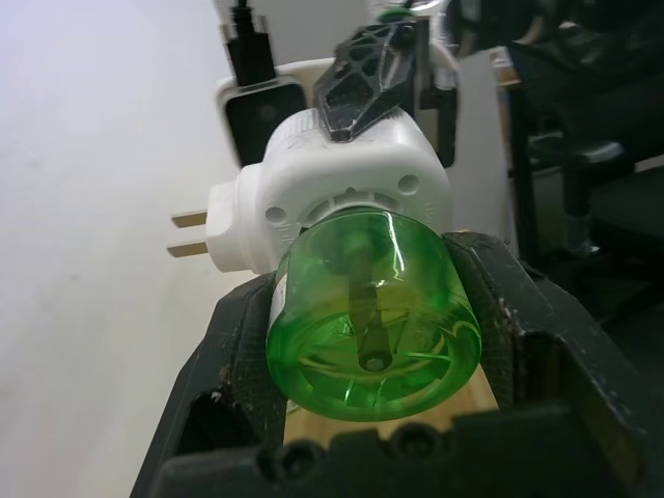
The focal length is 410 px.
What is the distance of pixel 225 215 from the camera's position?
0.12 meters

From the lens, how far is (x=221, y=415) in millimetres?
65

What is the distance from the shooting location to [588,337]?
6.1cm

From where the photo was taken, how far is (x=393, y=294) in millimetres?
78

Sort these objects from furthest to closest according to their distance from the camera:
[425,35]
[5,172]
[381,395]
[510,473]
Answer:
[5,172] → [425,35] → [381,395] → [510,473]

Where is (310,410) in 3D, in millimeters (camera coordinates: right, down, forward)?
(-5, 36, 89)

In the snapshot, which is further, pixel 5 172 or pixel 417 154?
pixel 5 172

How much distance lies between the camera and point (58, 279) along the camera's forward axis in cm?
32.0

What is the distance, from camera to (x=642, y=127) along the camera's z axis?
34.10 inches

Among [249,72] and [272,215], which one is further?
[249,72]

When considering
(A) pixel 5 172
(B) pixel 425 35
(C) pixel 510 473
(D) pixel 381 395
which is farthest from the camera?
(A) pixel 5 172

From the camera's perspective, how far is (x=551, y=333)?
6.1cm

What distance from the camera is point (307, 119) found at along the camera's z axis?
0.12m

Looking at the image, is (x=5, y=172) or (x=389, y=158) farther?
(x=5, y=172)

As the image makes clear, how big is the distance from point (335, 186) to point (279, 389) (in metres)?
0.05

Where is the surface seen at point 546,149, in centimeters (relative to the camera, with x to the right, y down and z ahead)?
(44.6, -20.5, 84.6)

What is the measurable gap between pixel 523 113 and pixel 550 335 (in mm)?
993

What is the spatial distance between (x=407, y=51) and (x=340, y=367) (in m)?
0.10

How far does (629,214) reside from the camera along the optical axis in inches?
33.23

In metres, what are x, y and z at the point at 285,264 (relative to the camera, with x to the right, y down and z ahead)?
(-0.011, 0.004, 0.094)

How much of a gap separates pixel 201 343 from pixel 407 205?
0.208 feet

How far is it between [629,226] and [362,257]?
0.96 metres
